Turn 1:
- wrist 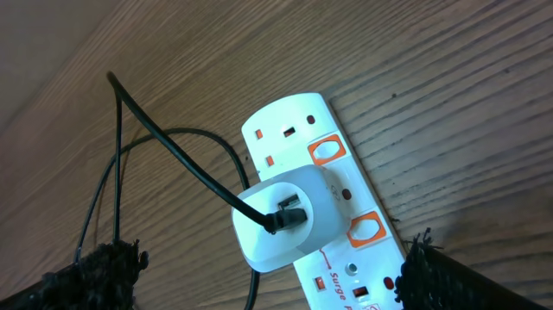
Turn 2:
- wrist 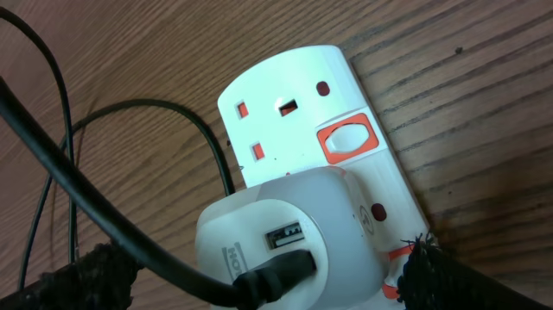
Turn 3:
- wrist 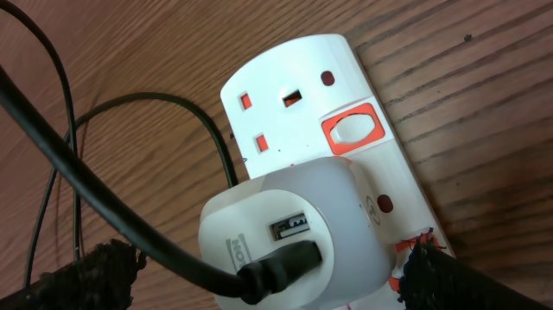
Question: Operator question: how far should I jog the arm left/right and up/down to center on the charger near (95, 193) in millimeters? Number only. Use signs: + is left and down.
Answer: (35, -41)

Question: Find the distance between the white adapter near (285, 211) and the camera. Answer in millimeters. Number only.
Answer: 86

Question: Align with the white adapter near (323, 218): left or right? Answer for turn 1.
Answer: right

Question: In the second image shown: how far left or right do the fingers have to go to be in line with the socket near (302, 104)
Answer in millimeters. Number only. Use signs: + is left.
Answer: -12

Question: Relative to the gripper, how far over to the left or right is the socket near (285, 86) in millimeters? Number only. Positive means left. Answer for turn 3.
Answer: -5

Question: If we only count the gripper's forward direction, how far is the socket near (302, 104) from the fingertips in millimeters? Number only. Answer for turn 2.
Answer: 48

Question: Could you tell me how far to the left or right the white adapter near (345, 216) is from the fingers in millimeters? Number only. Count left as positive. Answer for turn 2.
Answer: -21

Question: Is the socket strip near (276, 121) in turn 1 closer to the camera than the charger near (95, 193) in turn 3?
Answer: no

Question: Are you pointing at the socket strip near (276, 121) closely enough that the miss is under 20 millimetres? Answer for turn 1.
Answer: yes

